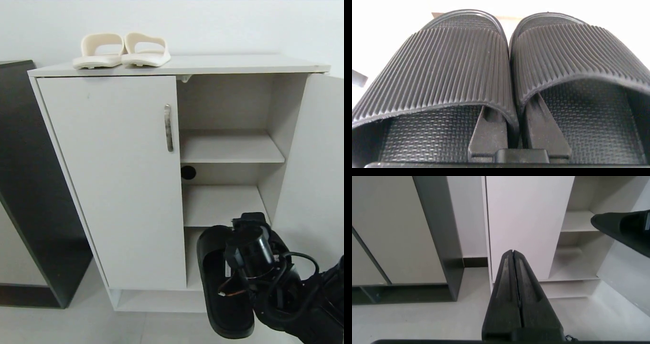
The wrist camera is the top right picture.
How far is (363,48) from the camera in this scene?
1.074 feet

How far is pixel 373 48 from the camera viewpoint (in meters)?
0.328

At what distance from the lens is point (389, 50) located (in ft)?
1.111
